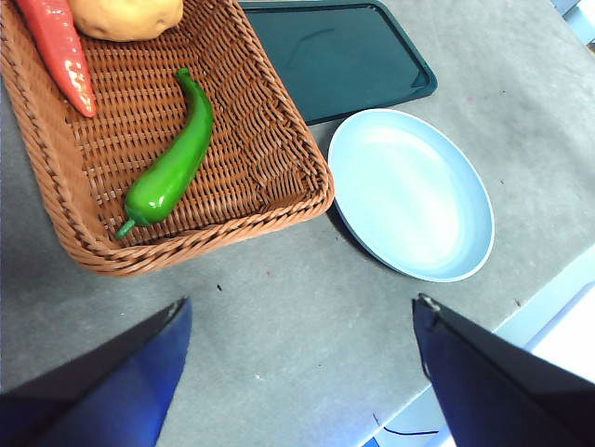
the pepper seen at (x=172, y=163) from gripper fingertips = 21 centimetres
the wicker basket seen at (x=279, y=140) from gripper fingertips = 25 centimetres
